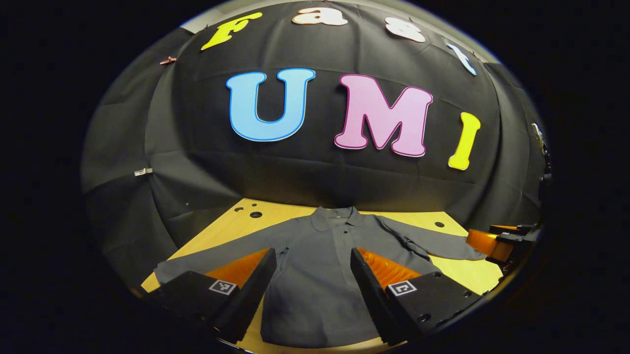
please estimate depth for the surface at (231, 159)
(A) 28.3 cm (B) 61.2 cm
B
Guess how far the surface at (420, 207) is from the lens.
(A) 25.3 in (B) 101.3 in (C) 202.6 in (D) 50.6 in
A
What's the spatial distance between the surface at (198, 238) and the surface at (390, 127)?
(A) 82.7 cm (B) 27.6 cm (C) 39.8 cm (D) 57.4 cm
A
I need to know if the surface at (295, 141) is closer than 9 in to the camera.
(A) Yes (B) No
B
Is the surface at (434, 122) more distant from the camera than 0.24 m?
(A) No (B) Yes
B
